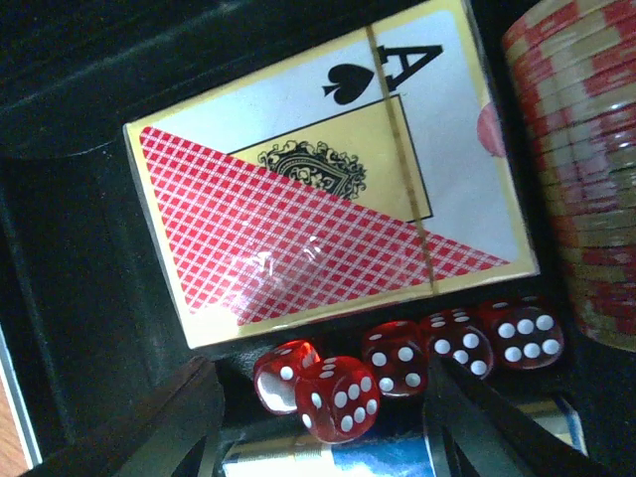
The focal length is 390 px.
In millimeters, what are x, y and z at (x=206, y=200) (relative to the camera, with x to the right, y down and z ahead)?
(-29, -10, 101)

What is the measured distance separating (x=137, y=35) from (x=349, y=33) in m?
0.05

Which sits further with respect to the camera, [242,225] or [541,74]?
[242,225]

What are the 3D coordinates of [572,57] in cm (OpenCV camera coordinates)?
(4.5, -3.2, 6.9)

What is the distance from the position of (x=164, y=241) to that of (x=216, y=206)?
19 mm

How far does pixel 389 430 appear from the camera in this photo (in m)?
0.07

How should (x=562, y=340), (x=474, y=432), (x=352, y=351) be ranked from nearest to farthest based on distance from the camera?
(x=474, y=432), (x=562, y=340), (x=352, y=351)

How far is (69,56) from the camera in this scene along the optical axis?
9.2 centimetres

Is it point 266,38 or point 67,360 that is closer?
point 266,38

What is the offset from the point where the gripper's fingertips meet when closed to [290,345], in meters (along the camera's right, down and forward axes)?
(-0.009, -0.002, 0.019)

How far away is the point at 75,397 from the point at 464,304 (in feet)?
0.39

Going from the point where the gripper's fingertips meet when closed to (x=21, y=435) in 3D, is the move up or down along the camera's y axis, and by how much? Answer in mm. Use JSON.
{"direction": "down", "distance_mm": 24}

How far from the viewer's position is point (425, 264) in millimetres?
90

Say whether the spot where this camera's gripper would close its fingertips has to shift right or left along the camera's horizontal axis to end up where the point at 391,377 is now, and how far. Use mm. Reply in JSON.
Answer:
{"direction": "right", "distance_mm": 17}

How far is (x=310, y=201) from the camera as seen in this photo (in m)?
0.09

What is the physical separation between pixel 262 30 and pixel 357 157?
36 millimetres

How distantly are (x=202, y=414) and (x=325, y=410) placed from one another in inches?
1.14

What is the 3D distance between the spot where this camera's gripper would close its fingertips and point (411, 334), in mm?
25

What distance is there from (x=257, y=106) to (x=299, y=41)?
0.02 m

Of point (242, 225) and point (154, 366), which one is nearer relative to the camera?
point (242, 225)

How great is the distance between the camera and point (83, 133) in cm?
11.8

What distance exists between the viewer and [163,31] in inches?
3.42

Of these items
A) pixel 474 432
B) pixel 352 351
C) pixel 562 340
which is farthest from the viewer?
pixel 352 351

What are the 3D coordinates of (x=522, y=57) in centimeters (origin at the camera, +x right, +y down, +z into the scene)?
(4.1, -3.6, 7.8)

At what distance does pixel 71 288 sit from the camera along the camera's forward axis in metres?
0.12

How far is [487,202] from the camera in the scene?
0.280 ft

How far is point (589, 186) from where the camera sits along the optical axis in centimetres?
7.2
